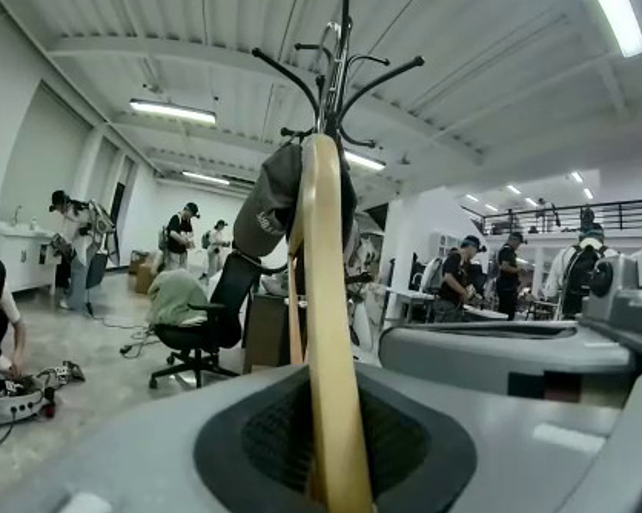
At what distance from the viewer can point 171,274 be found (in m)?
1.60

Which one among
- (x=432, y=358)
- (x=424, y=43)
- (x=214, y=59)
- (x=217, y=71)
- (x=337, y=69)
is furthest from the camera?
(x=217, y=71)

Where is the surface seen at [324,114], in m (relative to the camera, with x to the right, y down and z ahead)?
(0.008, -0.310, 0.457)

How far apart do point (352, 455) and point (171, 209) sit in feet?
18.96

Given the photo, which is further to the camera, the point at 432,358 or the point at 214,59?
the point at 214,59

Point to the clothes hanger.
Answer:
[326,321]

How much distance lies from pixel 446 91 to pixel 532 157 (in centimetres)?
176.7

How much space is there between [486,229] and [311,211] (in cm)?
555.1

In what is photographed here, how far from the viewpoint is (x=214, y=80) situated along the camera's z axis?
220.6cm

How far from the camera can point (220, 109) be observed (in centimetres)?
282.0

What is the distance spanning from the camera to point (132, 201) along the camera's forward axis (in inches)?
167.03

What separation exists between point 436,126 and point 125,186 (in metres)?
6.06

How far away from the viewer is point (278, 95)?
2.47m

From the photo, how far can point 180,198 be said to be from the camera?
185.04 inches

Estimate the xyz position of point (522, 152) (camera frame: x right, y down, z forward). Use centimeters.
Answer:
(274.7, -140.3, 238.8)

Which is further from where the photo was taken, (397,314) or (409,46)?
(397,314)

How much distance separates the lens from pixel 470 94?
5.941 ft

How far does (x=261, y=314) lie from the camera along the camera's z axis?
1689mm
